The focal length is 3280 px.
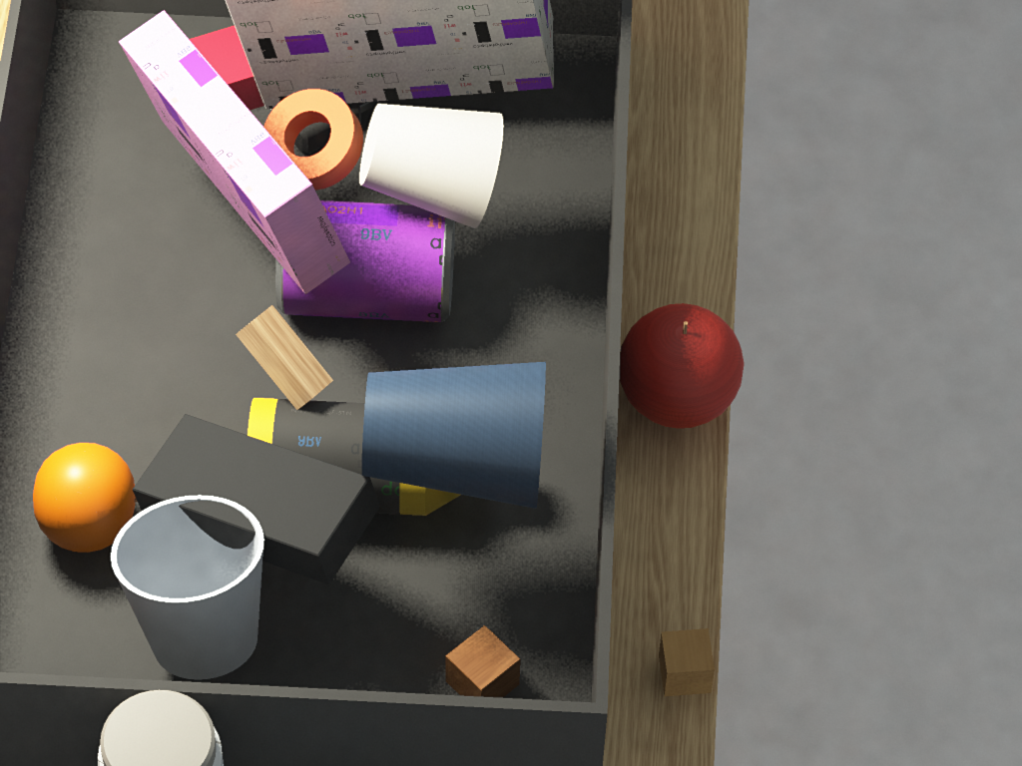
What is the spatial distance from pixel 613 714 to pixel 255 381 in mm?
326

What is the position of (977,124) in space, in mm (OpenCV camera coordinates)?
(449, -249, 3153)

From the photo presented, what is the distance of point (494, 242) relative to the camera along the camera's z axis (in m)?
2.156

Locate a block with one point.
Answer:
[284, 357]

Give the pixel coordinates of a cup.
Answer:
(434, 159)

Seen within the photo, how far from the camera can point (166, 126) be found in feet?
7.237

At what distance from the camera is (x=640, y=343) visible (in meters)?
2.038

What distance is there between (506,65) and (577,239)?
0.124 m

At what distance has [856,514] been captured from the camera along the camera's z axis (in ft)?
9.513

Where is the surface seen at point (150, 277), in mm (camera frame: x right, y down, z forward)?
(-235, -69, 2134)

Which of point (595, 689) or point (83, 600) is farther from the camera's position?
point (83, 600)

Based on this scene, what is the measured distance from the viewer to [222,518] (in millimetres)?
1923

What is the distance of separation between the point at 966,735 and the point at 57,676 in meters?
1.148

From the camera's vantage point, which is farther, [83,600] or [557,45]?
[557,45]

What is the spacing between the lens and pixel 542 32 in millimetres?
2109

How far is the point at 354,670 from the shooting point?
1972 mm

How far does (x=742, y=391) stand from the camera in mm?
2971

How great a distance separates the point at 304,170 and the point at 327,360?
0.123 metres

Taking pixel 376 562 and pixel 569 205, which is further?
pixel 569 205
